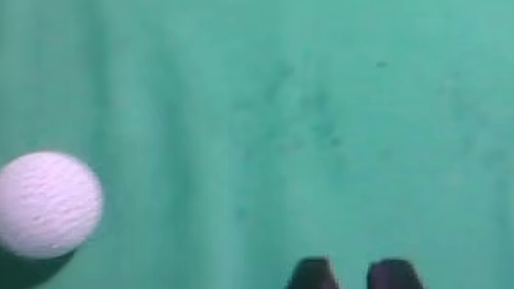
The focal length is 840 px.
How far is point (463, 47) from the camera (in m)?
0.383
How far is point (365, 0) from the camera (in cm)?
39.4
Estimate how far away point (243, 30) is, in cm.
38.5
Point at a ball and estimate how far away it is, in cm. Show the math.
Location: (45, 202)
Endpoints: (43, 152), (43, 258)
Size in pixels = 258 − 152 = 106 px
Real size ≈ 3.8 cm
Depth = focal length × real size ÷ size in pixels = 840 × 3.8 ÷ 106 = 30.1 cm
